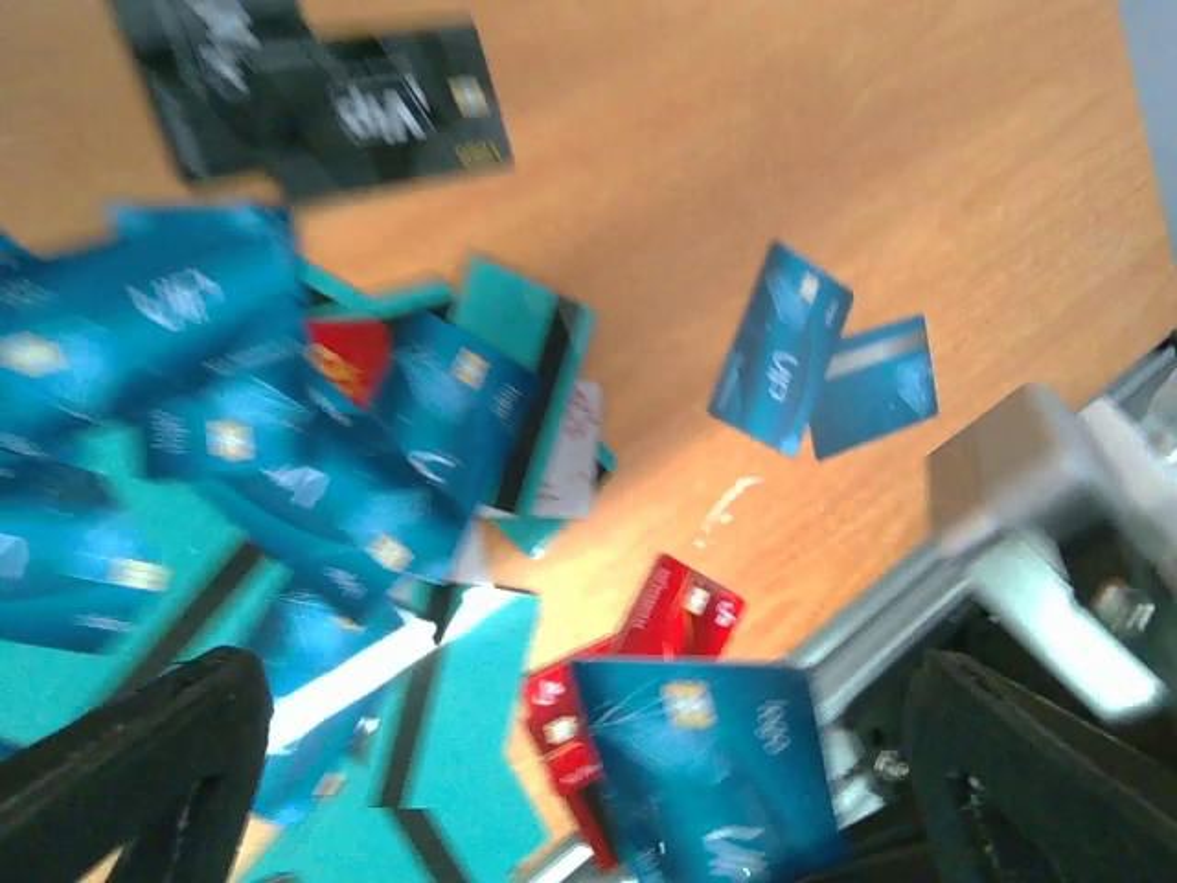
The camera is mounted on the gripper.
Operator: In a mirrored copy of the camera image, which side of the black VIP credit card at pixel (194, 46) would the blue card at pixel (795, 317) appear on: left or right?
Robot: left
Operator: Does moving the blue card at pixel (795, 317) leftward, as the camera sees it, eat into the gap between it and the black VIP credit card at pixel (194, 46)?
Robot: yes
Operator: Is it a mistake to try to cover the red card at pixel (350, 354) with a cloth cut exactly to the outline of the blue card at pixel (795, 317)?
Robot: no
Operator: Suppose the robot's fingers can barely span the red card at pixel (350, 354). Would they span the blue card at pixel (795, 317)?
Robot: no
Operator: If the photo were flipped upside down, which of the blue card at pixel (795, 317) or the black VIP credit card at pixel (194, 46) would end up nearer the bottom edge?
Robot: the black VIP credit card
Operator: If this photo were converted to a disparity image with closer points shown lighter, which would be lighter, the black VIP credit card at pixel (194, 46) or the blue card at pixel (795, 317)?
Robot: the black VIP credit card
